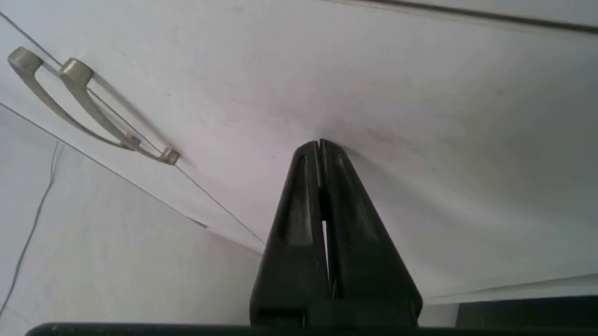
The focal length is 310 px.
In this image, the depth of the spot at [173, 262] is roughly 0.902 meters.
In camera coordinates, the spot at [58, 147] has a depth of 1.157 meters.
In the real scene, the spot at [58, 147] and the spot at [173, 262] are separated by 0.701 meters, point to point.
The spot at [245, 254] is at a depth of 0.880 meters.
